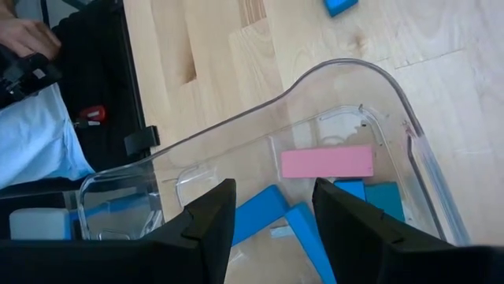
<question>how much further does the gripper need to advance to be level with the pink bar at pixel x=327, y=161
Round it.</question>
<answer>Roughly 10 centimetres.</answer>
<question>How far laterally do the gripper fingers have to travel to be aligned with the pink bar at pixel x=327, y=161? Round it.</question>
<answer>Best guess: 5 centimetres right.</answer>
